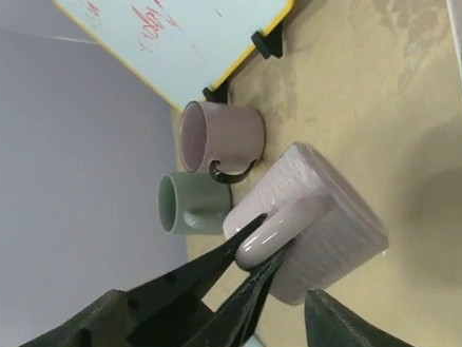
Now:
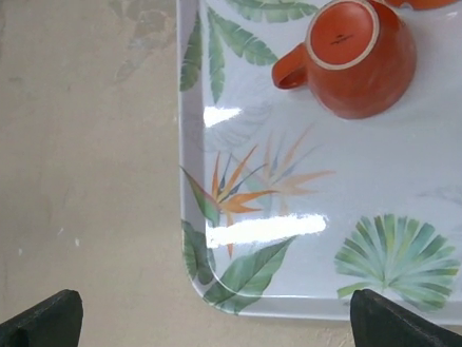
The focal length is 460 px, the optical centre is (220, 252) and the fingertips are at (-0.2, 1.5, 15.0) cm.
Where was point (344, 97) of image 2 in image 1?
out of view
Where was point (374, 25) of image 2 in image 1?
out of view
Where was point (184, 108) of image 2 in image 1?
out of view
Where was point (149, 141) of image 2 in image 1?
[437, 138]
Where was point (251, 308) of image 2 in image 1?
out of view
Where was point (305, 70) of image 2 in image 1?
out of view
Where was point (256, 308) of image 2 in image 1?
out of view
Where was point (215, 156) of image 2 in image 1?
out of view
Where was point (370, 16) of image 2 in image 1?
out of view
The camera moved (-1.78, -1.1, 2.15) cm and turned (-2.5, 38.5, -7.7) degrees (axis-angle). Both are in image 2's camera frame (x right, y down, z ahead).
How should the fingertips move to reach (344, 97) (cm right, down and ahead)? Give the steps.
In image 1: out of view, so can't triangulate
Estimated depth ≈ 26.1 cm
Right of the camera = (x − centre x) × depth ÷ focal length = (344 − 220) × 26.1 ÷ 460 = 7.0 cm
Down from the camera = (y − centre y) × depth ÷ focal length = (97 − 252) × 26.1 ÷ 460 = -8.8 cm
From the fingertips = (right, down, depth) − fingertips = (7.0, -8.8, 26.1) − (-0.2, 1.5, 15.0) = (7.2, -10.3, 11.1) cm
Between the fingers? no
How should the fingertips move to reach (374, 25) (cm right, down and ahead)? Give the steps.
In image 1: out of view, so can't triangulate
Estimated depth ≈ 23.0 cm
Right of the camera ≈ 7.8 cm
Down from the camera ≈ -11.5 cm
From the fingertips = (right, down, depth) − fingertips = (7.8, -11.5, 23.0) − (-0.2, 1.5, 15.0) = (8.0, -13.0, 8.0) cm
Between the fingers? no
